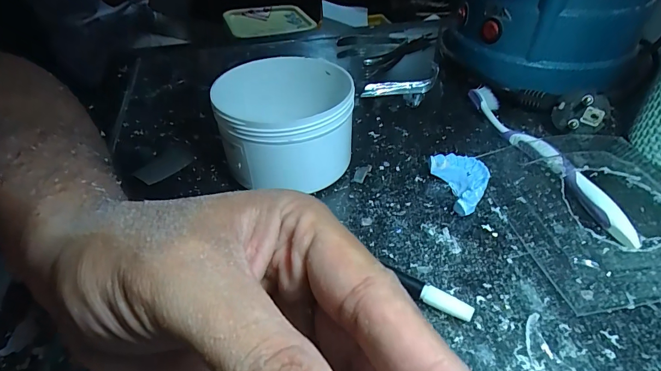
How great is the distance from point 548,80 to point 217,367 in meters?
0.36

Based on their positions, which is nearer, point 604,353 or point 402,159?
point 604,353

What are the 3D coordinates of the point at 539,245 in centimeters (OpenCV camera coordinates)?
(12.2, 3.5, 21.8)

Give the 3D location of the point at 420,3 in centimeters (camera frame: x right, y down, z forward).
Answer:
(20.3, -41.0, 83.8)

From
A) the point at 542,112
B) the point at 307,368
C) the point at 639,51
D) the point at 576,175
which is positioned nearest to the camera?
the point at 307,368

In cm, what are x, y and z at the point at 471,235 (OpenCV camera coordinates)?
(8.6, 3.1, 22.8)

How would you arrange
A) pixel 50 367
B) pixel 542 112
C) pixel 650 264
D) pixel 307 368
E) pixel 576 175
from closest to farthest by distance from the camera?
pixel 307 368 < pixel 50 367 < pixel 650 264 < pixel 576 175 < pixel 542 112

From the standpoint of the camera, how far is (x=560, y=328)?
18.2cm

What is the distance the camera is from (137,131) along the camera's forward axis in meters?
0.31

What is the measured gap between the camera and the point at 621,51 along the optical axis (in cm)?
33.1

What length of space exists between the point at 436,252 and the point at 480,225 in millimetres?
38

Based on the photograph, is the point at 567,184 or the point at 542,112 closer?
the point at 567,184

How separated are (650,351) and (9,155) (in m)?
0.31

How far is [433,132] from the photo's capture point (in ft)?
1.04

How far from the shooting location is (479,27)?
35.2cm

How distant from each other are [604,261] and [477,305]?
0.256ft

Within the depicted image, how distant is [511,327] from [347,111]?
0.15m

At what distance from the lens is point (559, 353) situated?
173 millimetres

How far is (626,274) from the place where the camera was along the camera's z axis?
0.20 meters

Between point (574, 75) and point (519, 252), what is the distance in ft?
0.66

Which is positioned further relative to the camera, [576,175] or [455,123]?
[455,123]

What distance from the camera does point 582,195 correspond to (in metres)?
0.24

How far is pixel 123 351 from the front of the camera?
0.374 feet
